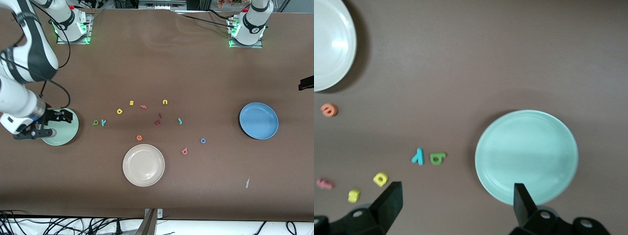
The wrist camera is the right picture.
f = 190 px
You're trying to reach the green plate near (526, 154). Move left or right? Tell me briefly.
The green plate near (526, 154) lies to the gripper's right.
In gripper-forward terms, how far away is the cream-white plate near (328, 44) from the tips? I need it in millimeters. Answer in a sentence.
The along-axis distance from the fingertips to the cream-white plate near (328, 44) works out to 215 mm.
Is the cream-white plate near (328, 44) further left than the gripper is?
Yes
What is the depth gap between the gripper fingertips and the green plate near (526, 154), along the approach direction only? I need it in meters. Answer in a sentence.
Looking down the gripper's axis, the fingertips are behind the green plate near (526, 154) by 0.220 m.
